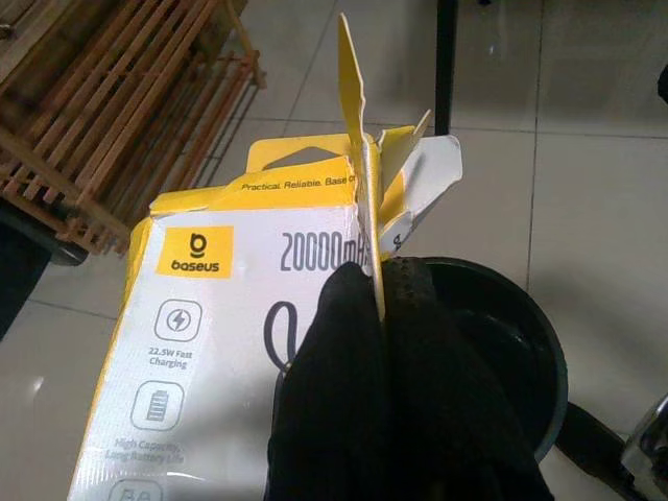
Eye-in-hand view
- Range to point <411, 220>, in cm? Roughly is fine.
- I'd say 12 cm.
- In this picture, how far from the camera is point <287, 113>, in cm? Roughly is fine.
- It's 98 cm away.
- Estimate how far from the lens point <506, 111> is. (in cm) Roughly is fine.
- About 89 cm.
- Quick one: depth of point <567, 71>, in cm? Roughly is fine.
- Estimated at 91 cm.
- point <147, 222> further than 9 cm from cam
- yes
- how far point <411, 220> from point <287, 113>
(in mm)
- Looks like 930 mm.
